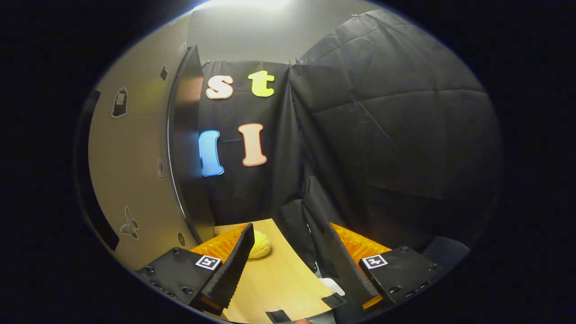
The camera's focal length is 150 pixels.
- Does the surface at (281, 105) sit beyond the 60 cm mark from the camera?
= yes
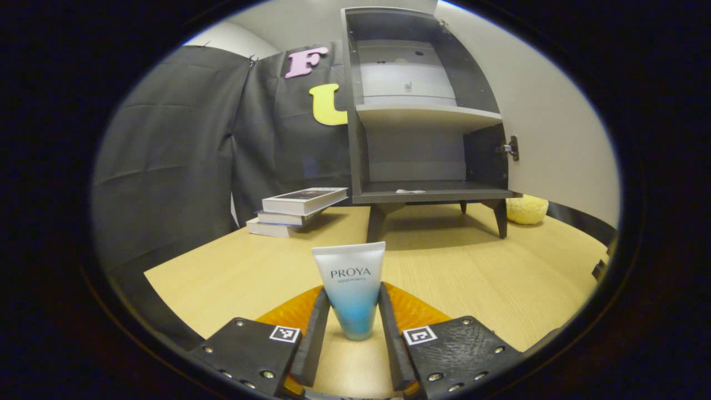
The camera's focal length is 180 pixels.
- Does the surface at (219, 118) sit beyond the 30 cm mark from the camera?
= yes
